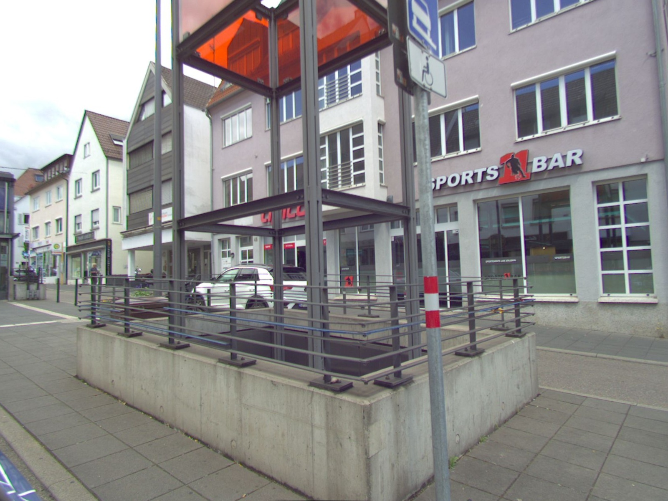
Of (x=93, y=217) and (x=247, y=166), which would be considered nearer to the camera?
(x=247, y=166)

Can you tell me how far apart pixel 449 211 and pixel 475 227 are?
3.83 feet

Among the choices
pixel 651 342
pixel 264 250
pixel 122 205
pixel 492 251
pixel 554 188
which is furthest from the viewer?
pixel 122 205

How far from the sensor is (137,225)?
26312mm

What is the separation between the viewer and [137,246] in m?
26.1

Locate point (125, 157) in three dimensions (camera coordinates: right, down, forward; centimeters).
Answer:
(-1411, -614, 2782)

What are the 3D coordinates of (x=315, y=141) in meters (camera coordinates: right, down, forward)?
(-0.16, -0.91, 3.59)

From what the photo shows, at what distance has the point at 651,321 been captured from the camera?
947 cm

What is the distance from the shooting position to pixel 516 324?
10628 mm

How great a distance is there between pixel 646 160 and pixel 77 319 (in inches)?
563

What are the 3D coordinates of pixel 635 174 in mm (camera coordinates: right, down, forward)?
(7029, -1722, 9915)

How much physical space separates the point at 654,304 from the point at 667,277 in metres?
0.62

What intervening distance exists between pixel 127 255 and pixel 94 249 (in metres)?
2.39

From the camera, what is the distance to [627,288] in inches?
393

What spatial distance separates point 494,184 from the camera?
1178cm

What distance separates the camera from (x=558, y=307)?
10.8 meters

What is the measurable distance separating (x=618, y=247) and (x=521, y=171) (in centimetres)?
288

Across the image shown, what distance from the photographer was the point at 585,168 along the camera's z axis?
10.3 metres

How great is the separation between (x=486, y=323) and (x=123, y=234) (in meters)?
24.2

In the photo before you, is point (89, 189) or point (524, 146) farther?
point (89, 189)

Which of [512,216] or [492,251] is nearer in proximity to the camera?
[492,251]

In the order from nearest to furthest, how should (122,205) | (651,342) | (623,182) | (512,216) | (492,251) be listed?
(651,342) < (623,182) < (492,251) < (512,216) < (122,205)

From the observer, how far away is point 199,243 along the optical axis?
24799 mm
